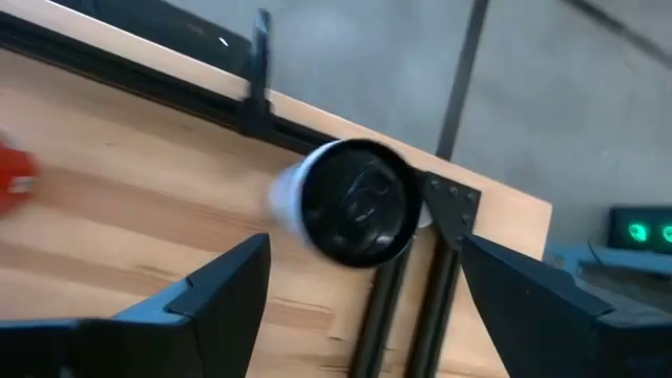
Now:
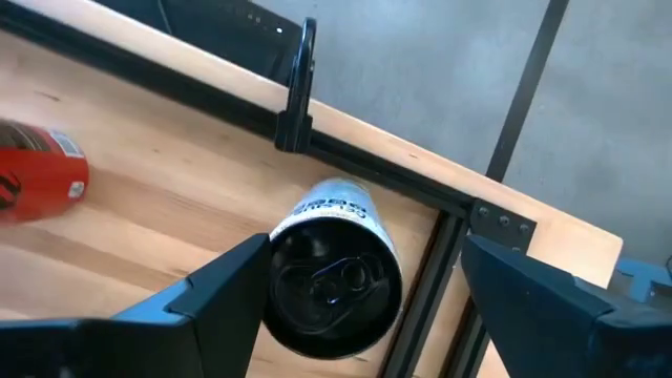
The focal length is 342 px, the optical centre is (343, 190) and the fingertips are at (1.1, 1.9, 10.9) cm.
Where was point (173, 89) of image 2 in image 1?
[128, 80]
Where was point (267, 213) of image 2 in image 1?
[236, 202]
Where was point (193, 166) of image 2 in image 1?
[154, 158]
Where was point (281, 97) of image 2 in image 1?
[239, 86]
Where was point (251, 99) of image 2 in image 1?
[209, 88]
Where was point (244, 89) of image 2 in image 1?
[201, 79]
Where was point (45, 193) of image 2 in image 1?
out of view
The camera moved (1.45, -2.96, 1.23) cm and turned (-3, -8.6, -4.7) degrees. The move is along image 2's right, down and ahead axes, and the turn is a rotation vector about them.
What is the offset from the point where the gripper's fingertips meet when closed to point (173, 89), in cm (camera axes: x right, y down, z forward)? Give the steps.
Match in image 1: (128, 80)
Lens distortion: small
Corrected for the turn = (128, 80) rotated by (3, 8.6, 4.7) degrees = (200, 55)
Shift in y = 55 − 89 = -34 px
Pixels from centre = 55 − 190 = -135 px
Depth = (focal length × move down − pixels from centre × move ahead) / shift = (342 × (-2.96) − (-135) × 1.23) / (-34) = (-1012.32 − (-166.05)) / (-34) = -846.27 / (-34) = 24.9 cm
Right of the camera = (x − centre x) × depth / focal length = (173 − 343) × 24.9 / 342 = -12.4 cm
Down from the camera = (y − centre y) × depth / focal length = (89 − 190) × 24.9 / 342 = -7.4 cm
Offset = (right, down, depth) − fingertips = (-12.4, -7.4, 24.9) − (1.1, 1.9, 10.9) = (-13.5, -9.3, 14.0) cm
Between the fingers? no
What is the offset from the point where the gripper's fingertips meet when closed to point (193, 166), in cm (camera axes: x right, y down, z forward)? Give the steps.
Match in image 1: (154, 158)
Lens distortion: small
Corrected for the turn = (154, 158) rotated by (3, 8.6, 4.7) degrees = (219, 130)
Shift in y = 130 − 166 = -36 px
Pixels from centre = 130 − 190 = -60 px
Depth = (focal length × move down − pixels from centre × move ahead) / shift = (342 × (-2.96) − (-60) × 1.23) / (-36) = (-1012.32 − (-73.8)) / (-36) = -938.52 / (-36) = 26.1 cm
Right of the camera = (x − centre x) × depth / focal length = (193 − 343) × 26.1 / 342 = -11.4 cm
Down from the camera = (y − centre y) × depth / focal length = (166 − 190) × 26.1 / 342 = -1.8 cm
Offset = (right, down, depth) − fingertips = (-11.4, -1.8, 26.1) − (1.1, 1.9, 10.9) = (-12.5, -3.7, 15.2) cm
Between the fingers? no
